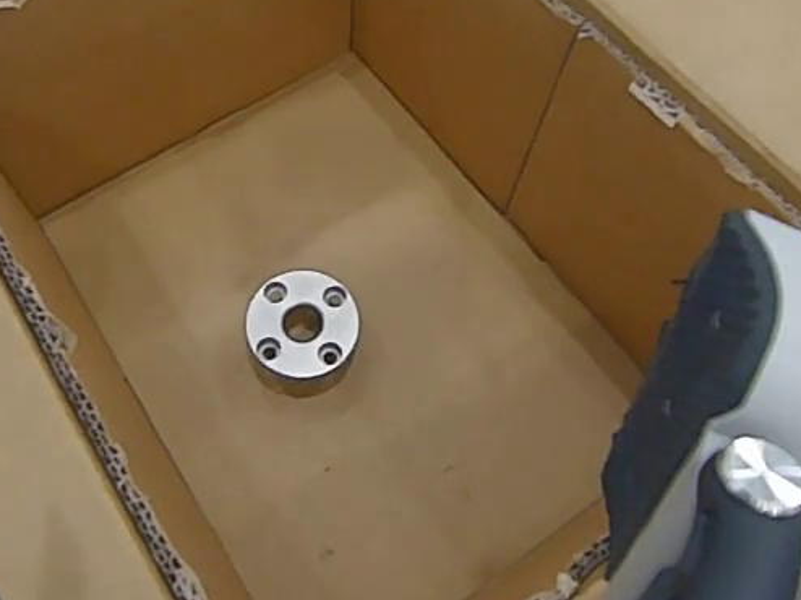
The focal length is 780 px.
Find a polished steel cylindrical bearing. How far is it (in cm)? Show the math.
Location: (304, 315)
Opposite edges: (302, 270), (302, 391)
Span in the image = 391 - 270 = 121 px
Actual span ≈ 6.0 cm
Distance from the camera = focal length · actual span / span in the image = 780 · 6.0 / 121 = 38.7 cm
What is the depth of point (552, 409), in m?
0.378
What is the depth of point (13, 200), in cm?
36.7
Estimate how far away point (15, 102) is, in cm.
35.9
